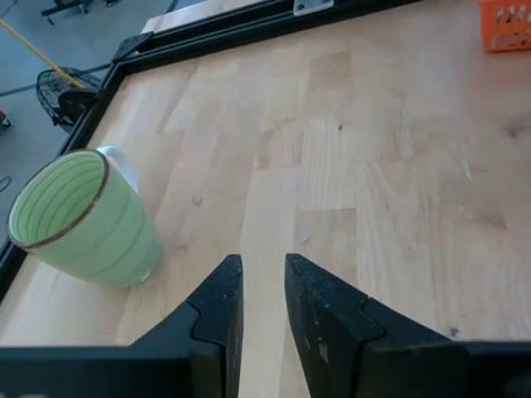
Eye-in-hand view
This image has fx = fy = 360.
Nudging the orange bin at (x=523, y=23) so it sits further from the image's vertical centre line means moving it which way, right or left? right
In a 1x2 grid whose cells are indexed by increasing x, which cell contains the green mug at (x=81, y=222), column 0 or column 1? column 0
